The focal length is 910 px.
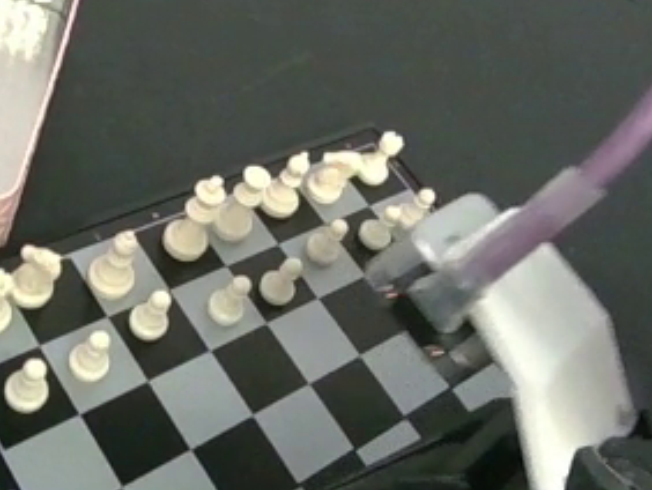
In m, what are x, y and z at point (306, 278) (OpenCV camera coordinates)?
(-0.010, 0.015, 0.419)

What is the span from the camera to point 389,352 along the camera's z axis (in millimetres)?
415

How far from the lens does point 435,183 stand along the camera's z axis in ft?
1.71

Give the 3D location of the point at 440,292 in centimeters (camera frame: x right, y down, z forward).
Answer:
(2.8, 1.2, 23.3)

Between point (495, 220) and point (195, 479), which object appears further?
point (195, 479)

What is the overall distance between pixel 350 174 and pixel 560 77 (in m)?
0.26

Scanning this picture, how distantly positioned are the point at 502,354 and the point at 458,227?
35 mm

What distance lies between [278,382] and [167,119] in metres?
0.16

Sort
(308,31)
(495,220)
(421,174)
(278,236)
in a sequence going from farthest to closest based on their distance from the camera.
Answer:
(308,31) → (421,174) → (278,236) → (495,220)

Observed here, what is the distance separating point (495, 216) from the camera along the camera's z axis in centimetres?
25.7

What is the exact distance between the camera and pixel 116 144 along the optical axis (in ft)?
1.43

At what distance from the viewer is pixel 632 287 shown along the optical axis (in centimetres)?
54.1

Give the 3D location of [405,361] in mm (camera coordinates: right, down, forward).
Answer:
(34, 52, 416)

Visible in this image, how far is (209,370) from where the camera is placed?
1.211 feet

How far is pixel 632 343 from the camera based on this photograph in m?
0.51

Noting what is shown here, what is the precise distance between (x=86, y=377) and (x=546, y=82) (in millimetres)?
410

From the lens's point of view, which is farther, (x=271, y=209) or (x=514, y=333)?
(x=271, y=209)

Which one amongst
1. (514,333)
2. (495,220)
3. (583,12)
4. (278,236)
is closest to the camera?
(514,333)

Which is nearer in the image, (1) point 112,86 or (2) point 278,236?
(2) point 278,236

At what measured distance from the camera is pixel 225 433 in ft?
1.17

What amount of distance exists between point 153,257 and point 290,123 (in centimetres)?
14.3

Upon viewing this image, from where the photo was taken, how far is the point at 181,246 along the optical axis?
39.0cm

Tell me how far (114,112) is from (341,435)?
0.20 meters
